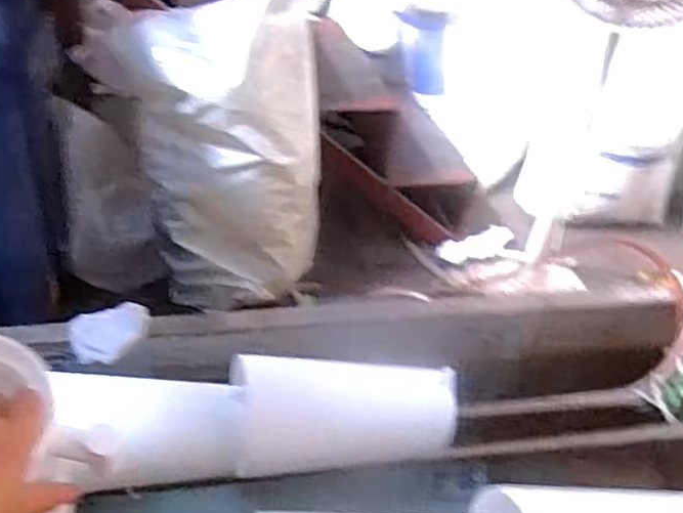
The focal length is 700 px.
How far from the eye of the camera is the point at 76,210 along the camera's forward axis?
127.7cm

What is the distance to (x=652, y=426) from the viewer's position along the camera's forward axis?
92.8cm

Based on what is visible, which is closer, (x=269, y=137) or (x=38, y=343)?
(x=38, y=343)

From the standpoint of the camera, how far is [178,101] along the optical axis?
1207 millimetres

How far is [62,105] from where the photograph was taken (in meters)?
1.248

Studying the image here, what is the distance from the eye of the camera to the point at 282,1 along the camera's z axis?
1.291m

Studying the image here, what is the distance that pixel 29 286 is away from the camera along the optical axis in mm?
1047

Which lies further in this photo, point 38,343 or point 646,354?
point 646,354

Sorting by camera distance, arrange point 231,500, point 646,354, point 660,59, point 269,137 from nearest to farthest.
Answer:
point 231,500
point 646,354
point 269,137
point 660,59

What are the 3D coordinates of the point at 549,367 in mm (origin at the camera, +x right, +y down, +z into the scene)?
(263, 144, 914)

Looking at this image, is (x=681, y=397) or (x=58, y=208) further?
(x=58, y=208)

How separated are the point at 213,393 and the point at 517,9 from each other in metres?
1.541

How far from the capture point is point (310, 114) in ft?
4.438

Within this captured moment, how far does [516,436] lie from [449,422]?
19.2 centimetres

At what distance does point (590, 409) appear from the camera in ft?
3.047

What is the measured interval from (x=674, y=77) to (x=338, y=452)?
61.67 inches

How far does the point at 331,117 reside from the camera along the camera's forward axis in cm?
175.7

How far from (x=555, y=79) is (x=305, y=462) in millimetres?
1473

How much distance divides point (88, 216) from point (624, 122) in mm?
1389

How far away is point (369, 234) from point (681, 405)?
0.948m

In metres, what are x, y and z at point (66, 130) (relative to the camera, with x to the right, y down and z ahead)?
(-0.507, -0.230, 1.256)

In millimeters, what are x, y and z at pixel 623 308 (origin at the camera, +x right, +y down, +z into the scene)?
(348, 68, 908)

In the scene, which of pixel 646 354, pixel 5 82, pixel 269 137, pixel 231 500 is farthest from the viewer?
pixel 269 137
